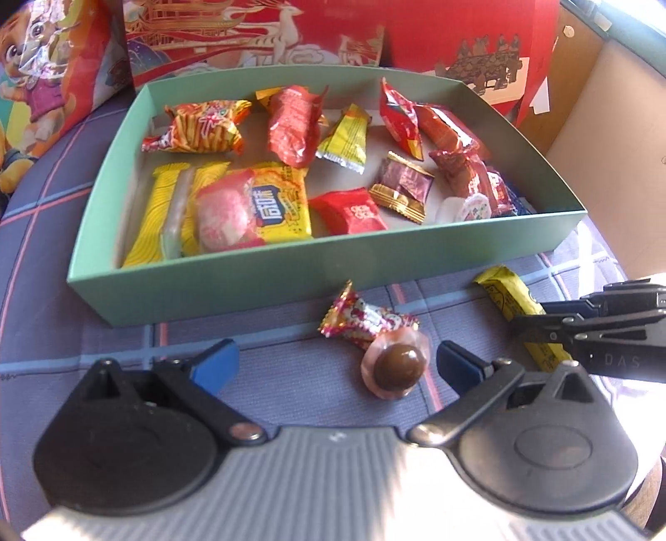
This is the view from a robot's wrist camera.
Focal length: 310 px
- Give me the depth of the green box at pixel (249, 286). Use centimetres. Answer in a sentence.
- It's roughly 15.9cm from the lens.
- I'd like the distance from the camera to the point at pixel (361, 320). Use centimetres. Tell me briefly.
- Around 17.6cm.
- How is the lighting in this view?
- Bright, with some glare at the right
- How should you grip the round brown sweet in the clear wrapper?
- Gently, without crushing it
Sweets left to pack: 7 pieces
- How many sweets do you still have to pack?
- I still have 7 pieces to pack.
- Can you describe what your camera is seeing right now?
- A gripper is over a blue plaid cloth with a few wrapped sweets on it, in front of an open green box holding more colourful sweets, and part of another gripper is at the right.
